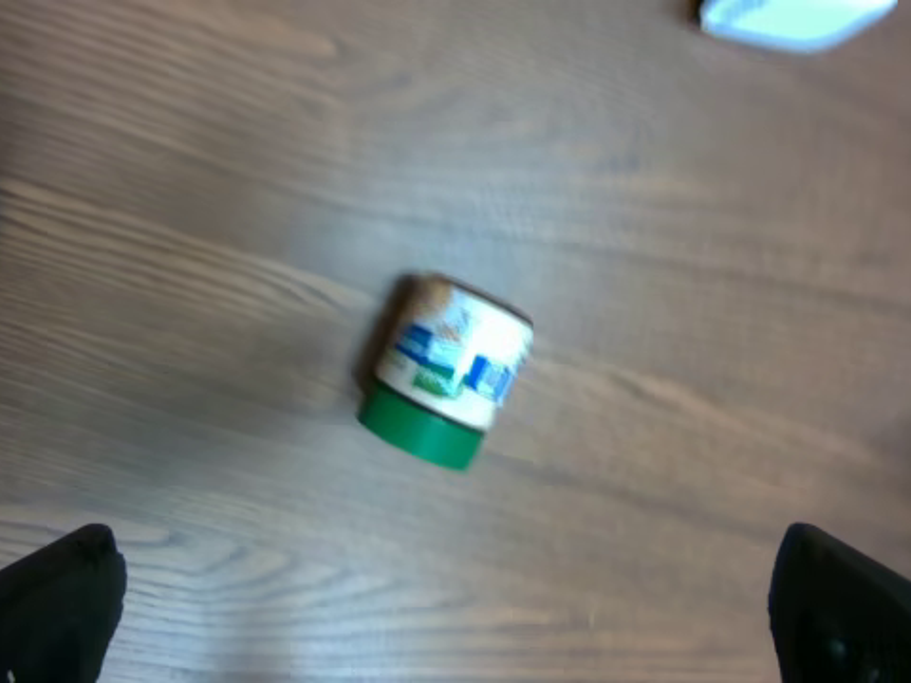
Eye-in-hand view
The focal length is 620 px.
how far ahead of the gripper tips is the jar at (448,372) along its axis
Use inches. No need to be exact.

7 inches

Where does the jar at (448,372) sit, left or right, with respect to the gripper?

right

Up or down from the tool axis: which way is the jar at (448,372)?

down

